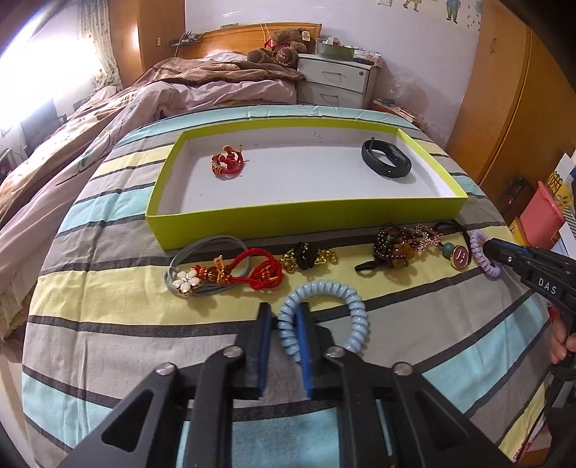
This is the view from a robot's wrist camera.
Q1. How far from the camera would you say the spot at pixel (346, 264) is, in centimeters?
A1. 15.0

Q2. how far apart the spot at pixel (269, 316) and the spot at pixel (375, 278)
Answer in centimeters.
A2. 8.2

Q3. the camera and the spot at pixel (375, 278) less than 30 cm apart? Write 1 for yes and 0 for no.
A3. 1

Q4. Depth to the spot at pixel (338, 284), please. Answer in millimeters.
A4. 133

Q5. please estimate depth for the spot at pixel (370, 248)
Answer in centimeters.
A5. 15.9

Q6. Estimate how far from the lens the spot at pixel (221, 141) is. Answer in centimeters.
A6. 22.8

